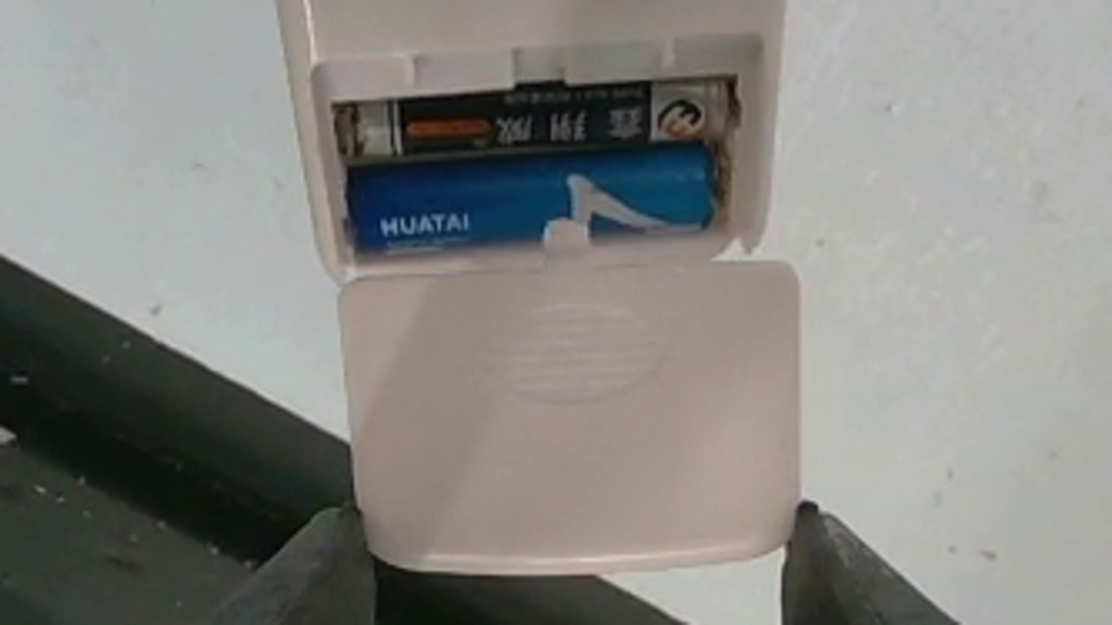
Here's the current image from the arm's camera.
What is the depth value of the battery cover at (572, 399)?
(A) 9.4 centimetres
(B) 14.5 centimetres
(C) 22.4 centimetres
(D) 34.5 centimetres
B
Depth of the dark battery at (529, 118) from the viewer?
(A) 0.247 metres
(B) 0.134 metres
B
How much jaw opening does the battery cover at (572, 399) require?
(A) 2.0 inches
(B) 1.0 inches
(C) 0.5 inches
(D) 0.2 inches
A
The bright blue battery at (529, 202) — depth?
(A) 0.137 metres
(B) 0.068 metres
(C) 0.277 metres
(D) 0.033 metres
A
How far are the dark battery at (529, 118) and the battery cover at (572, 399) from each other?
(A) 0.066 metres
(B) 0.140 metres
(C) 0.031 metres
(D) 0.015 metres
C
